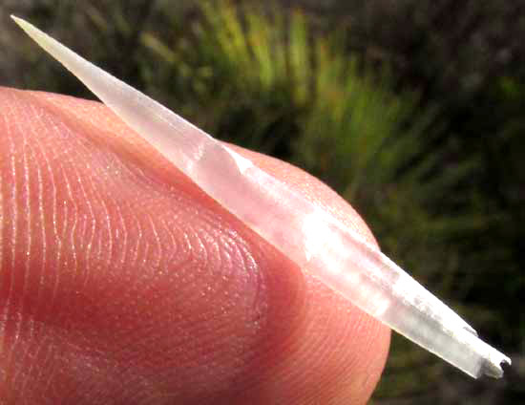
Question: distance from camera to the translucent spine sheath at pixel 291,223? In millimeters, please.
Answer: 55 mm

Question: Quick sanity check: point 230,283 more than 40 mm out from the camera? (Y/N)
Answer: Y

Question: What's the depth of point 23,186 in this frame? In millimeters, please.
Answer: 53 mm

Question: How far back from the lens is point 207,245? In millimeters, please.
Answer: 56 mm

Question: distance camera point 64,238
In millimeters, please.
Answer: 53 mm

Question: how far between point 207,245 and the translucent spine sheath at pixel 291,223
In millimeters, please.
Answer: 4 mm

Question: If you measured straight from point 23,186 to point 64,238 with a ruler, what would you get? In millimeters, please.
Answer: 3 mm

